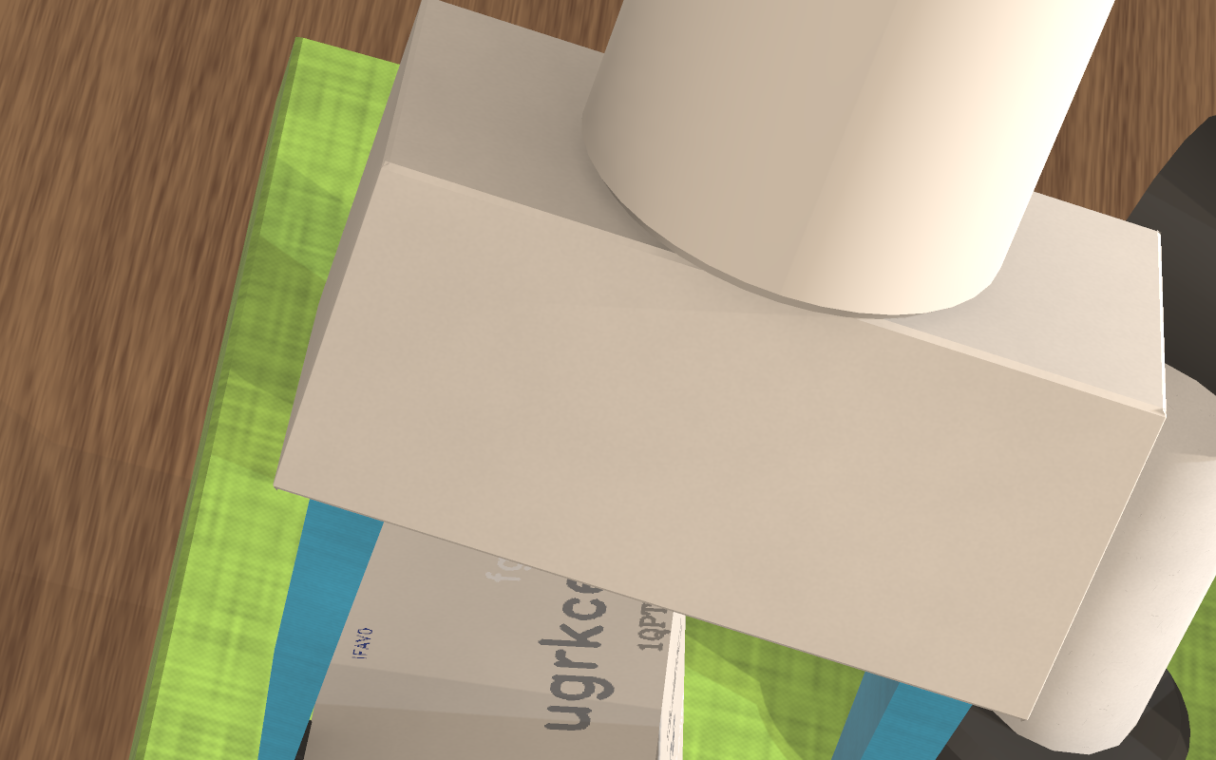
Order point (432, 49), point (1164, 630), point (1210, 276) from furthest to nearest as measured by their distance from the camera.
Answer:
1. point (1164, 630)
2. point (1210, 276)
3. point (432, 49)

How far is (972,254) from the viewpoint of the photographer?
2.432 ft

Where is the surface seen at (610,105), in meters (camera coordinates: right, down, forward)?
(0.000, -0.041, 0.744)

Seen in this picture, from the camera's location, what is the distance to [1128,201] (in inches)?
115.28

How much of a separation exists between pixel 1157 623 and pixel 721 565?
17.77 inches

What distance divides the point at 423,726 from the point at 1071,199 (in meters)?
2.110

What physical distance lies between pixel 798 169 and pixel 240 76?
82.07 inches

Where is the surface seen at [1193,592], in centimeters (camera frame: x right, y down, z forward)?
(14.3, 5.2, 120.1)

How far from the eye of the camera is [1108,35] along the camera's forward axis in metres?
3.036

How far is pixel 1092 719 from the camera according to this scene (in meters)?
1.227

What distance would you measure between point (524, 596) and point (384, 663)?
0.104 ft

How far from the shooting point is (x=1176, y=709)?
1.257 meters

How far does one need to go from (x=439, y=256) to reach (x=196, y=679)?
0.492 metres

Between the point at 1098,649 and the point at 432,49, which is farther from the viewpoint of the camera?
the point at 1098,649

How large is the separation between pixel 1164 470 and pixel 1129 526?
0.021m

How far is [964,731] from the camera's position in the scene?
123.1cm

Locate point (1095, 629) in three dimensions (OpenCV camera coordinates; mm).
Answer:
(119, 61, 1205)

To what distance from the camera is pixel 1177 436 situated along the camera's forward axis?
3.807ft

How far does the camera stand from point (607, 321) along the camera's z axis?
2.449ft

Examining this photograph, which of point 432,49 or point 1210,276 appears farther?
point 1210,276

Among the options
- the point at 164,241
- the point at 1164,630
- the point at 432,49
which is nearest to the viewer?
the point at 432,49

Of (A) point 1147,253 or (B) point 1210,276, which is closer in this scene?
(A) point 1147,253

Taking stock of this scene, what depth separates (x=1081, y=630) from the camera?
3.961ft
